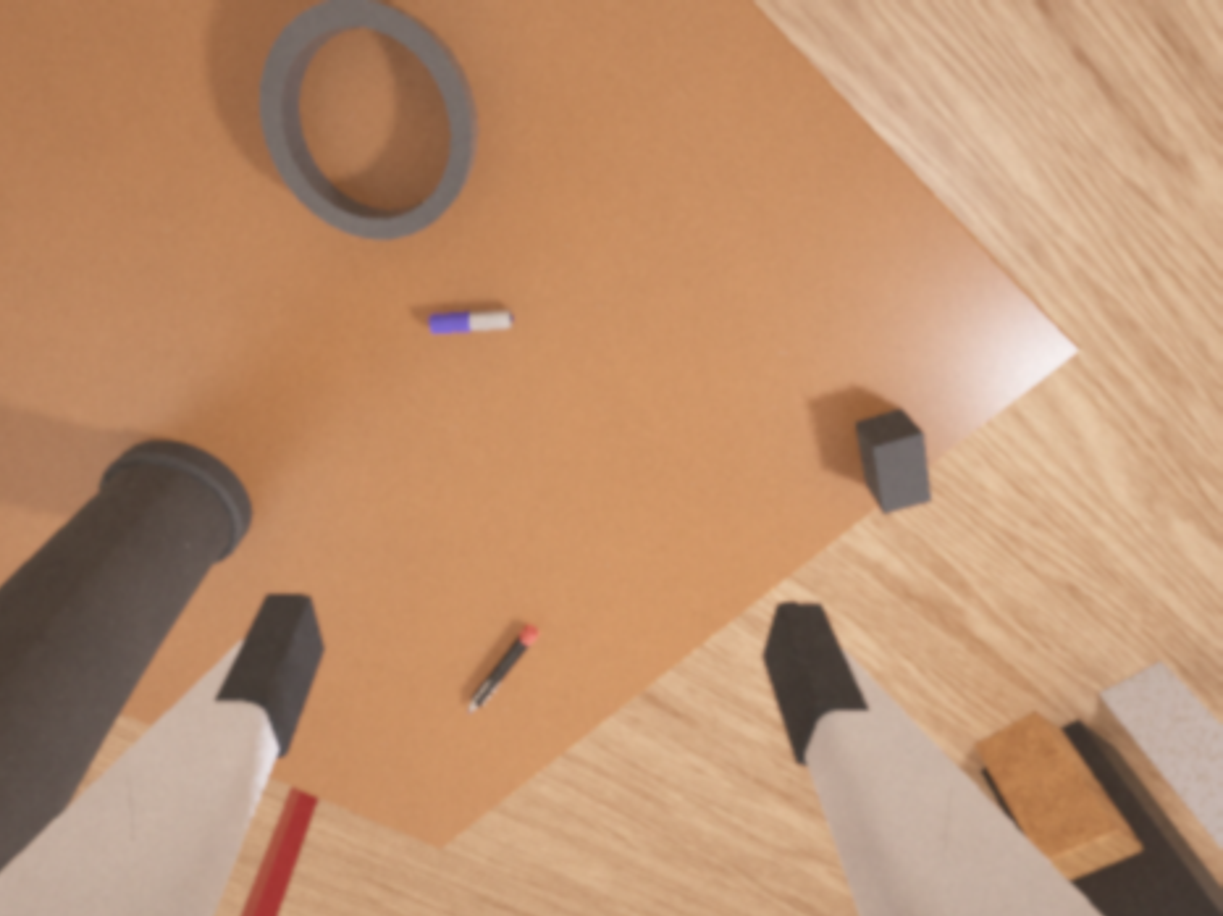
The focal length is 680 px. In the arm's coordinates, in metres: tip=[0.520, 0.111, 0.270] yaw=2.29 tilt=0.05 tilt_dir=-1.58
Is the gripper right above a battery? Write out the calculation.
Battery: at (471, 321)
Where the gripper would land: (568, 261)
Error right in the image: about -0.051 m
Error up in the image: about -0.031 m
Image right, in the arm's axes = (cos(yaw), sin(yaw)) = (cos(2.29), sin(2.29)) = (-0.659, 0.752)
Image up, in the arm's axes = (-sin(yaw), cos(yaw)) = (-0.752, -0.659)
Move = error right * image right + error up * image up = -0.051 * (-0.659, 0.752) + (-0.031) * (-0.752, -0.659) = (0.057, -0.018) m
New position = tip + move = (0.520, 0.111) + (0.057, -0.018) = (0.577, 0.093) m
Distance to move = sqrt(0.057^2 + (-0.018)^2) = 0.060 m
Lined up (within 0.02 m)? 0.060 >= 0.02, so no
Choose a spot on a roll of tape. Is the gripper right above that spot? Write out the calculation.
Roll of tape: at (290, 124)
Where the gripper would land: (568, 261)
Error right in the image: about -0.130 m
Error up in the image: about 0.061 m
Image right, in the arm's axes = (cos(yaw), sin(yaw)) = (cos(2.29), sin(2.29)) = (-0.659, 0.752)
Image up, in the arm's axes = (-sin(yaw), cos(yaw)) = (-0.752, -0.659)
Move = error right * image right + error up * image up = -0.130 * (-0.659, 0.752) + 0.061 * (-0.752, -0.659) = (0.040, -0.138) m
New position = tip + move = (0.520, 0.111) + (0.040, -0.138) = (0.560, -0.027) m
Distance to move = sqrt(0.040^2 + (-0.138)^2) = 0.144 m
Lined up (within 0.02 m)? 0.144 >= 0.02, so no
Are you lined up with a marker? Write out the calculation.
Marker: at (505, 665)
Where the gripper would land: (568, 261)
Error right in the image: about -0.037 m
Error up in the image: about -0.294 m
Image right, in the arm's axes = (cos(yaw), sin(yaw)) = (cos(2.29), sin(2.29)) = (-0.659, 0.752)
Image up, in the arm's axes = (-sin(yaw), cos(yaw)) = (-0.752, -0.659)
Move = error right * image right + error up * image up = -0.037 * (-0.659, 0.752) + (-0.294) * (-0.752, -0.659) = (0.245, 0.166) m
New position = tip + move = (0.520, 0.111) + (0.245, 0.166) = (0.765, 0.277) m
Distance to move = sqrt(0.245^2 + 0.166^2) = 0.296 m
Lined up (within 0.02 m)? 0.296 >= 0.02, so no
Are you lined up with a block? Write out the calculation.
Block: at (893, 460)
Where the gripper would land: (568, 261)
Error right in the image: about 0.186 m
Error up in the image: about -0.095 m
Image right, in the arm's axes = (cos(yaw), sin(yaw)) = (cos(2.29), sin(2.29)) = (-0.659, 0.752)
Image up, in the arm's axes = (-sin(yaw), cos(yaw)) = (-0.752, -0.659)
Move = error right * image right + error up * image up = 0.186 * (-0.659, 0.752) + (-0.095) * (-0.752, -0.659) = (-0.051, 0.202) m
New position = tip + move = (0.520, 0.111) + (-0.051, 0.202) = (0.469, 0.313) m
Distance to move = sqrt((-0.051)^2 + 0.202^2) = 0.208 m
Lined up (within 0.02 m)? 0.208 >= 0.02, so no
